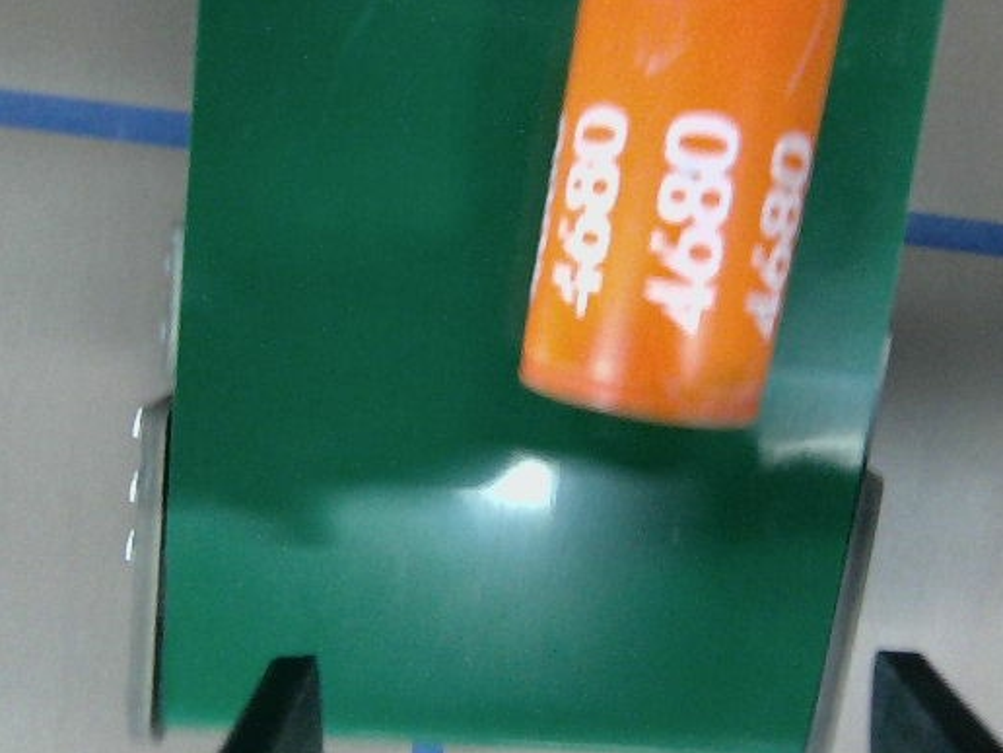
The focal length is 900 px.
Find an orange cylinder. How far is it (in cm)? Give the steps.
Position in the image: (704, 47)
Endpoints: (556, 150), (803, 196)
Size in pixels = sqrt((803 - 556)**2 + (196 - 150)**2) = 251 px
Actual size ~ 4.6 cm
Distance = focal length * actual size / size in pixels = 900 * 4.6 / 251 = 16.5 cm
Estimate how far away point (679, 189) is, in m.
0.15
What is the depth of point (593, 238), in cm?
16.1
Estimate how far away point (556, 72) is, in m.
0.18
